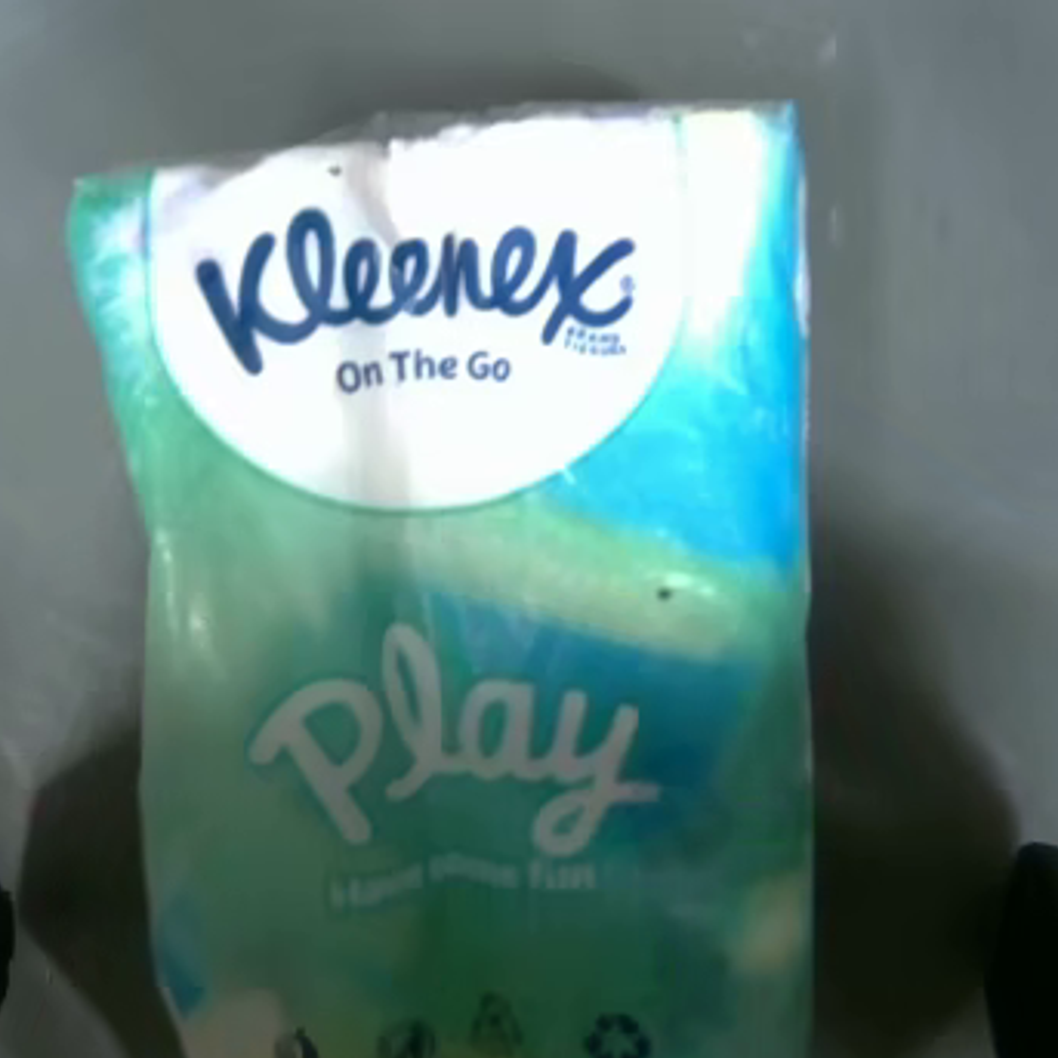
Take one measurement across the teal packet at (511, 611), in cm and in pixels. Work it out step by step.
Actual size: about 4.8 cm
Edges: (148, 622), (805, 603)
Apparent size = sqrt((805 - 148)^2 + (622 - 603)^2) = 657 px
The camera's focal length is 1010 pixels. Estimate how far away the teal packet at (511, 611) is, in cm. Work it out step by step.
Distance = focal length * actual size / apparent size = 1010 * 4.8 / 657 = 7.4 cm
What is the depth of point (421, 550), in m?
0.07
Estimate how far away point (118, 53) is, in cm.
9.4
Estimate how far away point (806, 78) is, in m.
0.09
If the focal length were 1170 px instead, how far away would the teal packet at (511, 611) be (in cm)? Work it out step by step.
Distance = focal length * actual size / apparent size = 1170 * 4.8 / 657 = 8.5 cm
